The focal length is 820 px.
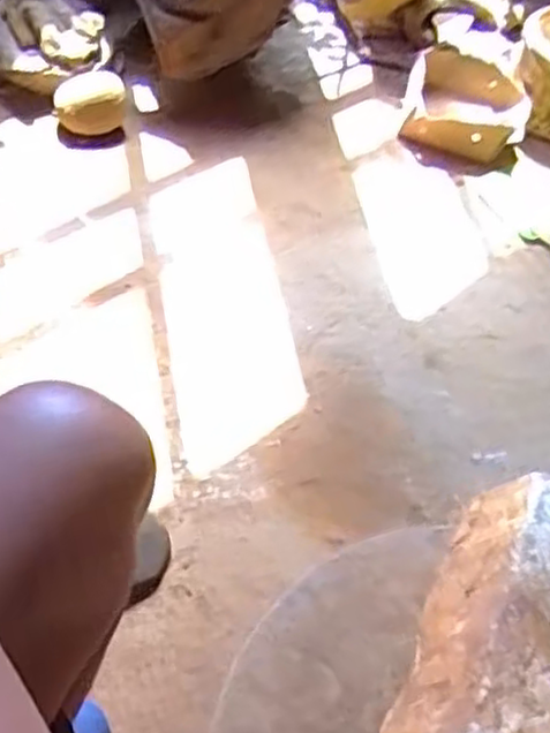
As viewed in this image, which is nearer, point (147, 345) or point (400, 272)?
point (147, 345)

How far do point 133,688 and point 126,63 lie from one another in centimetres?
91.8

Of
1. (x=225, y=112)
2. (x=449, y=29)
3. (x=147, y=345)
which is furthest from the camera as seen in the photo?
(x=449, y=29)

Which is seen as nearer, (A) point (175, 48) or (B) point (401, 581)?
(B) point (401, 581)

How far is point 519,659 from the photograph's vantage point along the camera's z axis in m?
0.472

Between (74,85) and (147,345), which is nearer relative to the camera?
(147,345)

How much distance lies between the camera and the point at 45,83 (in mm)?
1195

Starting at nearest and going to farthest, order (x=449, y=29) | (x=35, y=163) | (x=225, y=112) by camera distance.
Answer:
(x=35, y=163)
(x=225, y=112)
(x=449, y=29)

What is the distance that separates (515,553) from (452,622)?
57 mm

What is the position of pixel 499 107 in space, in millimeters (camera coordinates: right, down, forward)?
(349, -411, 1384)

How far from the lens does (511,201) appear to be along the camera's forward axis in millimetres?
1307

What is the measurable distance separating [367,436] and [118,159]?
0.541 m

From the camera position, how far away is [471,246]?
1.232 metres

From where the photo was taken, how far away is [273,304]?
1093 mm

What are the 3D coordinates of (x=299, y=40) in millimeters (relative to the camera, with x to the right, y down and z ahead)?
(34, -555, 1440)

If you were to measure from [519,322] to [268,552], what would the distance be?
0.511 meters

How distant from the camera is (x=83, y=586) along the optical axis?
1.374 ft

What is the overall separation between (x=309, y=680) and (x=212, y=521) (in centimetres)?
36.8

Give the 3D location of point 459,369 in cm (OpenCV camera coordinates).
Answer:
(23.4, 0.5, 111.1)

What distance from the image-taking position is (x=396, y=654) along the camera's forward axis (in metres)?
0.570

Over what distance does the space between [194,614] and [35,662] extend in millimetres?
433

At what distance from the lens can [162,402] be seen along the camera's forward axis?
0.974 meters

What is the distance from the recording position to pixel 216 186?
3.899 ft
